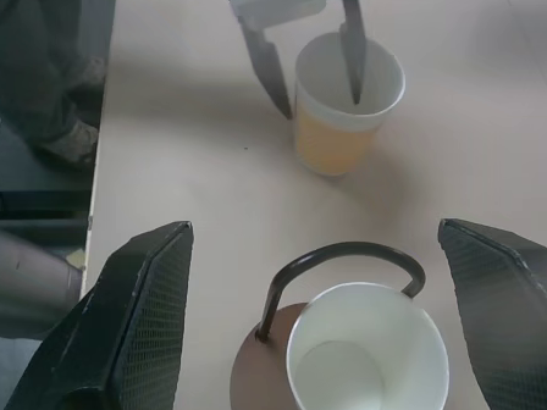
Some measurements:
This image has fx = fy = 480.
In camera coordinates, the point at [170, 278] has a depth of 0.08 metres.
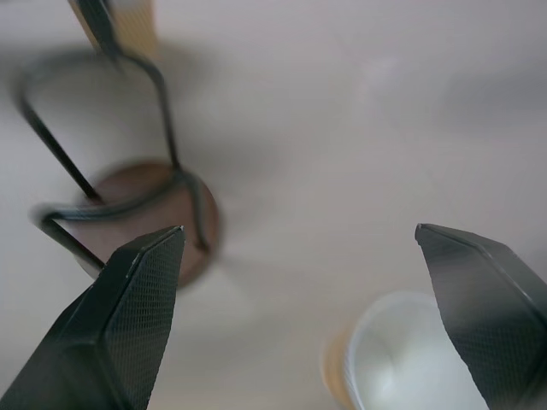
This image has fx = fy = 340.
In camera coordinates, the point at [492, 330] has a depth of 0.07 metres.
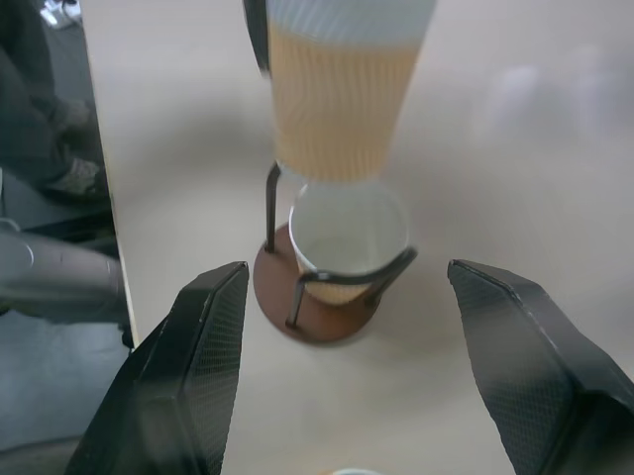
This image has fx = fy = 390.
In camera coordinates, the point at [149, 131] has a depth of 0.36 metres.
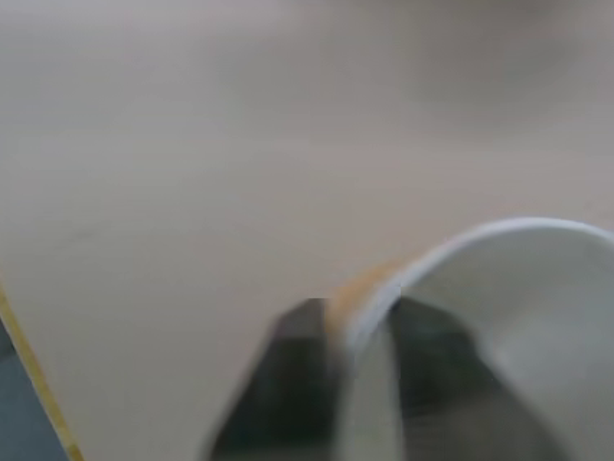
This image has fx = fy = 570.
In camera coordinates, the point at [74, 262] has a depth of 0.16 metres.
